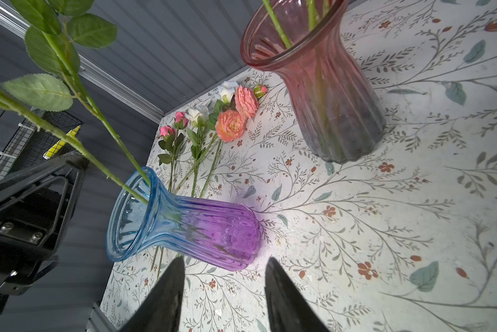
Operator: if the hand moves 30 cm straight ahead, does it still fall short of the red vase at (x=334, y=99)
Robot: no
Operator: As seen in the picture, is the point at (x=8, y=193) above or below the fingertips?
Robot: above
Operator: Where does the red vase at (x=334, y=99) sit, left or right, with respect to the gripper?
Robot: right
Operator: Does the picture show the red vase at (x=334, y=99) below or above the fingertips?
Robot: above
